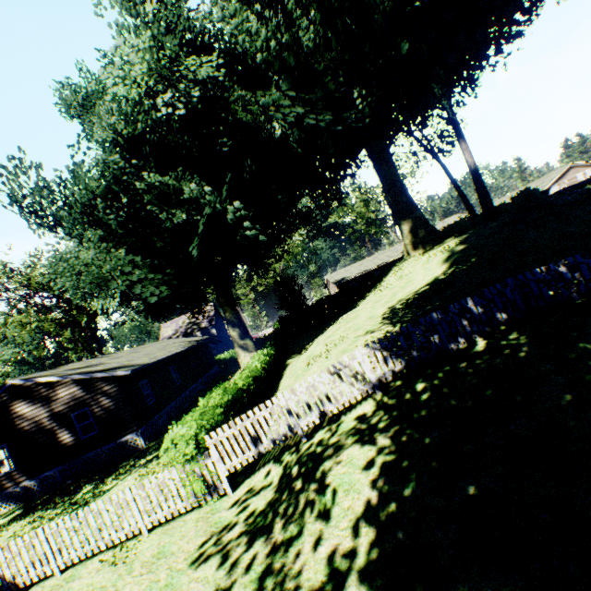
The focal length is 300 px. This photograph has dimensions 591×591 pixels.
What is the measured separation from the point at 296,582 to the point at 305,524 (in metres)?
1.13

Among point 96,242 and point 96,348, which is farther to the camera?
point 96,348

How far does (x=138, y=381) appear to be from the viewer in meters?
19.5

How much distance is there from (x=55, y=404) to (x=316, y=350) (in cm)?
1549

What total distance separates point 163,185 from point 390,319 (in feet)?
45.4

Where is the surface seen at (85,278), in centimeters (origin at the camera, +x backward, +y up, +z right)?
(-1964, 114, -1396)

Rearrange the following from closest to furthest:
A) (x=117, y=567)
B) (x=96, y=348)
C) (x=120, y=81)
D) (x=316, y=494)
(x=316, y=494)
(x=117, y=567)
(x=120, y=81)
(x=96, y=348)

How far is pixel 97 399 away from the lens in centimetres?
1730

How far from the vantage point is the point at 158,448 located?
16.0 m

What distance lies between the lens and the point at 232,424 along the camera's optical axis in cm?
828

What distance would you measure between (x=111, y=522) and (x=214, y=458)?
3.24 meters

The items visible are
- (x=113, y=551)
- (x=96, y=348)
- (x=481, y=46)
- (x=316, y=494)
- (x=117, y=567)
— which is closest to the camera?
(x=316, y=494)

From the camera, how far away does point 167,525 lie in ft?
26.6

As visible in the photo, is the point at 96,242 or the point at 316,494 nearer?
the point at 316,494

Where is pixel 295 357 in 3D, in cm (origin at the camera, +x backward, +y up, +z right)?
(-2392, -505, 4)

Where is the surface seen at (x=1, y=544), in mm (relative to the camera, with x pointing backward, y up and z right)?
(-12141, -10225, -12084)

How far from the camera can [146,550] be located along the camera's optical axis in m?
7.42

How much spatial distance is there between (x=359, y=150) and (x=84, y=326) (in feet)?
121

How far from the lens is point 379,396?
8.40m

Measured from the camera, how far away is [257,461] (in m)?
9.32

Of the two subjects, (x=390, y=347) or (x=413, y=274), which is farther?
(x=413, y=274)

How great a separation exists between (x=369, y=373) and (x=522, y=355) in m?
3.64

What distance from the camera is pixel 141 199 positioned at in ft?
57.5
